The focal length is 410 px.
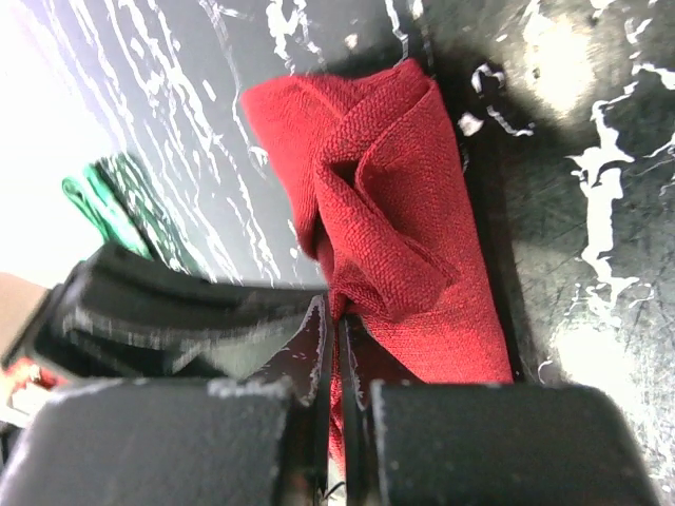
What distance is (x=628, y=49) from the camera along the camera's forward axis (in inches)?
3.45

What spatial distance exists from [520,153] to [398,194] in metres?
0.04

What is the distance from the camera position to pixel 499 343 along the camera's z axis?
0.478ft

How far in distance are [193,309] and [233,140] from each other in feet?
0.35

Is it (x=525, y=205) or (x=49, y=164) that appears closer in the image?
(x=525, y=205)

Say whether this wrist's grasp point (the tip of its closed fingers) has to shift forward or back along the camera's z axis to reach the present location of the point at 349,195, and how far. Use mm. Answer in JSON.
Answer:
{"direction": "back", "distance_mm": 36}

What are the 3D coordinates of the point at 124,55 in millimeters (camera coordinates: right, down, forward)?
(-134, -125, 252)

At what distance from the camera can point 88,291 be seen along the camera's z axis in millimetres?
123

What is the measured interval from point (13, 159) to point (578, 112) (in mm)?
682

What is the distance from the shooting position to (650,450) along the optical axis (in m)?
0.03

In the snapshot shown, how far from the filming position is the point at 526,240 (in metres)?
0.13

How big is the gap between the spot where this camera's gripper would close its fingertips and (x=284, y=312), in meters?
0.02

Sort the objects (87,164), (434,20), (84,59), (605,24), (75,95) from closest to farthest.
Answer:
(605,24), (434,20), (84,59), (75,95), (87,164)

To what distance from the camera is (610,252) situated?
11.3 cm

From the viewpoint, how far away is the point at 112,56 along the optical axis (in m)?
0.27

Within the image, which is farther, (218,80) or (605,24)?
(218,80)

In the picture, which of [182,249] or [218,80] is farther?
[182,249]

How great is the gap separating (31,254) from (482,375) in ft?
2.14

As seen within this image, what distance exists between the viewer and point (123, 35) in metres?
0.24

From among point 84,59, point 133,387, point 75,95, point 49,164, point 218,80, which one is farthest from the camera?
point 49,164

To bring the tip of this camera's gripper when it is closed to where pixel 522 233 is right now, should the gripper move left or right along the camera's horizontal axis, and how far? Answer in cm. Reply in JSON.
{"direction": "right", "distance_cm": 5.8}

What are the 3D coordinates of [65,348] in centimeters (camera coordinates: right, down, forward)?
(-7.8, 2.6, 11.6)

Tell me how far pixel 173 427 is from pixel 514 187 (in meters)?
0.12

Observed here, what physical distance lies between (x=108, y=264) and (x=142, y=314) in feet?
0.09

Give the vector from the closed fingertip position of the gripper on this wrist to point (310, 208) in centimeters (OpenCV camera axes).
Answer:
(-1.0, -3.8, 0.4)

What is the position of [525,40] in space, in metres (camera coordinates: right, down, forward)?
(0.045, -0.053, 0.100)

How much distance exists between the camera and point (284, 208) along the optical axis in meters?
0.22
